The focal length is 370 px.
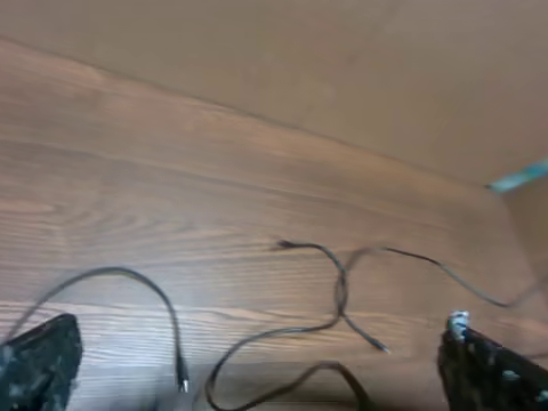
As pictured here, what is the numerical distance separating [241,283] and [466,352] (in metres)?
0.479

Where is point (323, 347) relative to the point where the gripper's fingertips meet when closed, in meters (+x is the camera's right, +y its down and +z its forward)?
(0.079, 0.184, 0.474)

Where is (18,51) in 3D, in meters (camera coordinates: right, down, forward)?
(-0.375, -0.226, 0.532)

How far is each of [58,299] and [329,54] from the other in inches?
21.01

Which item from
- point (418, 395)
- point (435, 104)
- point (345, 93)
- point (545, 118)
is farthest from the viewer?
point (545, 118)

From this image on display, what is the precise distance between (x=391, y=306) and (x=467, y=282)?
0.876 feet

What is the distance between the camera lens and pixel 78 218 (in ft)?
1.543

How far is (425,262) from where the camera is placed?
0.788 meters

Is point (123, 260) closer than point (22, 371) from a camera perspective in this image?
No

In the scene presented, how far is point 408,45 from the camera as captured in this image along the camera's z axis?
0.617 meters

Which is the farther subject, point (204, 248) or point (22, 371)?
point (204, 248)

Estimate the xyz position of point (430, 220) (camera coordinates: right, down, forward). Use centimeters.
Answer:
(36.4, 3.6, 86.7)

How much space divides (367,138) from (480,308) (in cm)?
44.5

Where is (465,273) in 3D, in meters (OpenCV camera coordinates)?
(0.432, 0.154, 0.843)

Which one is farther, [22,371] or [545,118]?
[545,118]

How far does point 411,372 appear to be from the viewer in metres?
0.635

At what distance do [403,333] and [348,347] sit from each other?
0.439 ft

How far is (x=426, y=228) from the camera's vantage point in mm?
844

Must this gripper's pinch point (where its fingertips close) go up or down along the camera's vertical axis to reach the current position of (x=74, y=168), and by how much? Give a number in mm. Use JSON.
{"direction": "up", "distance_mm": 84}

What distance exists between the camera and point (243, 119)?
707mm

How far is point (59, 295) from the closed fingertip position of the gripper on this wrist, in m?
0.414

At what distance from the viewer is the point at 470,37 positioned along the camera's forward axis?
61.6cm

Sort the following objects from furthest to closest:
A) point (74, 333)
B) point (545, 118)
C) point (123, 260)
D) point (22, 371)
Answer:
1. point (545, 118)
2. point (123, 260)
3. point (74, 333)
4. point (22, 371)

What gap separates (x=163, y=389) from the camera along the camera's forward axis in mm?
433

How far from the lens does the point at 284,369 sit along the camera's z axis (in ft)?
1.712

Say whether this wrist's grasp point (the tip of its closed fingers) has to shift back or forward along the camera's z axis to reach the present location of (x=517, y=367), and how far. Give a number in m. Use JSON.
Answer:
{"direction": "back", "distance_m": 0.025}

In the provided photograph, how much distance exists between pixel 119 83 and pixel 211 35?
171 millimetres
